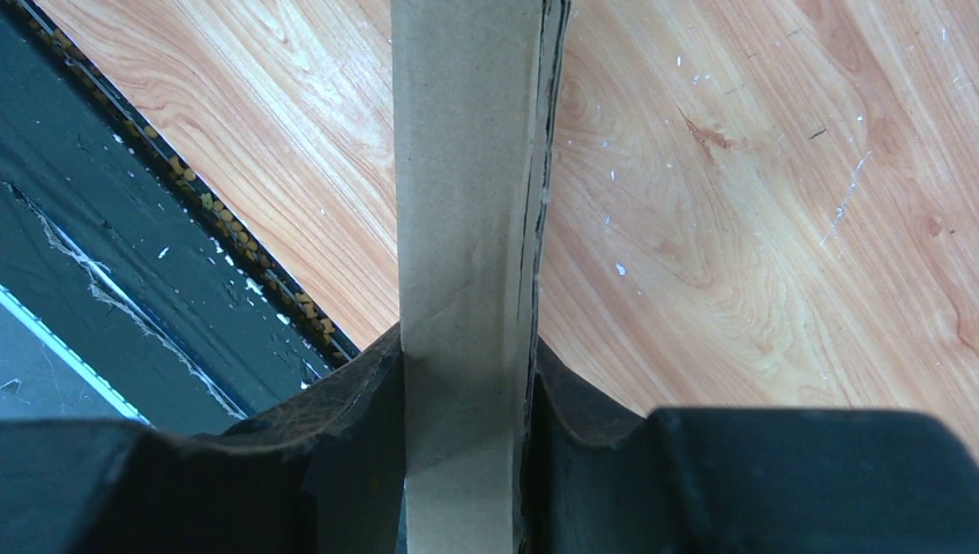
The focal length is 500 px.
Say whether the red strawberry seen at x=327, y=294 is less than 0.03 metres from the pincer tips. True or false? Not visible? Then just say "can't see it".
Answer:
can't see it
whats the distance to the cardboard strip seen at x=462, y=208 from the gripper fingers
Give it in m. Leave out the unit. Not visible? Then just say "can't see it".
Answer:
0.054
